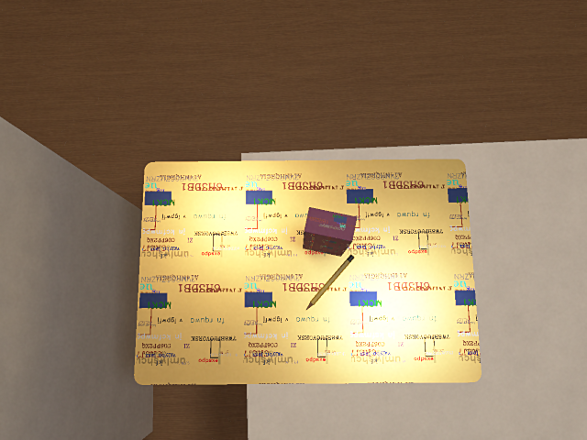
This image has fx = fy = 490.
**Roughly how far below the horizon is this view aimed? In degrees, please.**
79

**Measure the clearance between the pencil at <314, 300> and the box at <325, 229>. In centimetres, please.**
1

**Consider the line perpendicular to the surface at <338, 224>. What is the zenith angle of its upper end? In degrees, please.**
0

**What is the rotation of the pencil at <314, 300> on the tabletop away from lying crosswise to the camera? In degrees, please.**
49

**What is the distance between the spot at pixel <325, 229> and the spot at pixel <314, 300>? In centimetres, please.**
21

